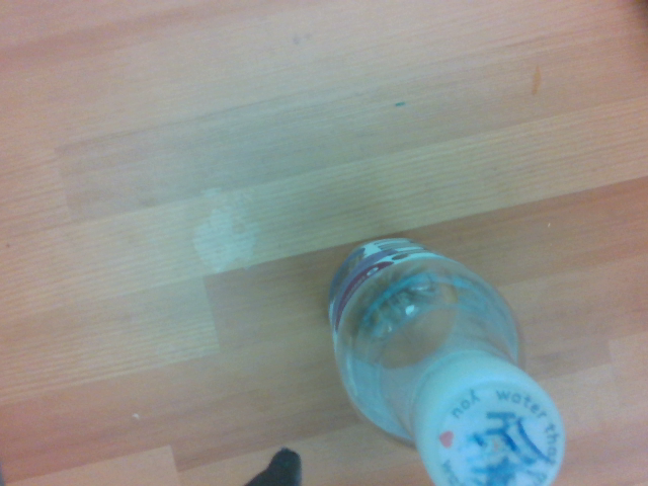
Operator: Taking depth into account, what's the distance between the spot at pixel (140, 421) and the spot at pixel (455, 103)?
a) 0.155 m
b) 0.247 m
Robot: b) 0.247 m
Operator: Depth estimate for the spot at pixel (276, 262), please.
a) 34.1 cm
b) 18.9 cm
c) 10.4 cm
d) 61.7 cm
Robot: a) 34.1 cm
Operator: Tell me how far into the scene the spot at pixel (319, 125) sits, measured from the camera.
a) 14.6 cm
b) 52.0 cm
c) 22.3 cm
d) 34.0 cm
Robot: d) 34.0 cm
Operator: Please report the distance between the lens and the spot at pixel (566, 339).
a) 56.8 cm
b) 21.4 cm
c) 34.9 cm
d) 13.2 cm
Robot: c) 34.9 cm
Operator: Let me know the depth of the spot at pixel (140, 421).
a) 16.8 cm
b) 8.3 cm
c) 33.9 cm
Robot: c) 33.9 cm
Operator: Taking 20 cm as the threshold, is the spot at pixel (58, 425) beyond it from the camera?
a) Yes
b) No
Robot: a) Yes
